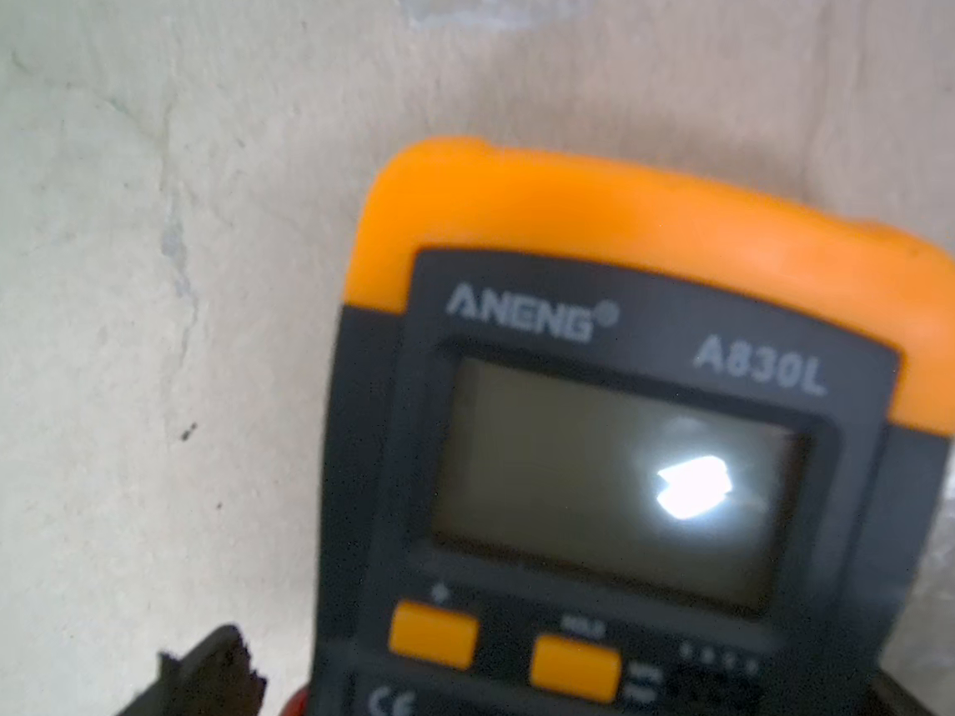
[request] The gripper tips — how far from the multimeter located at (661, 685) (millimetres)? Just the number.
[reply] 33
